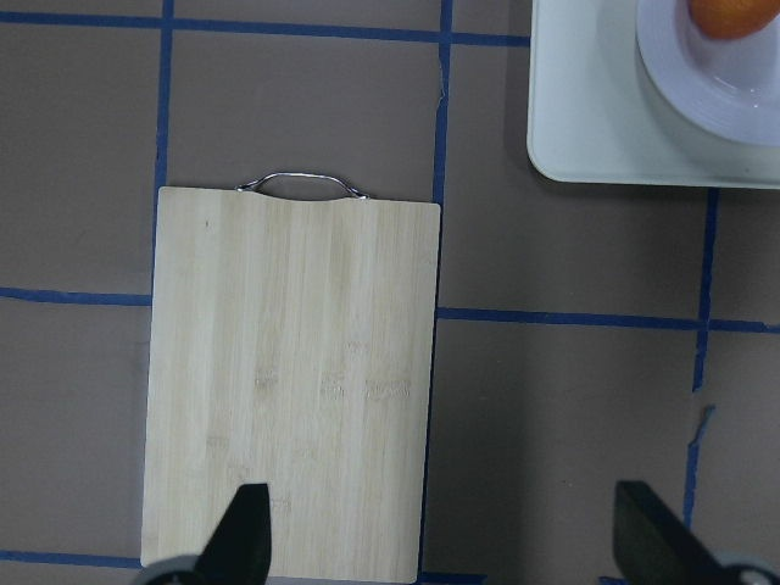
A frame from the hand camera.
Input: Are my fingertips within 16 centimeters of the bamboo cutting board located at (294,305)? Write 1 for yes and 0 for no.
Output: 0
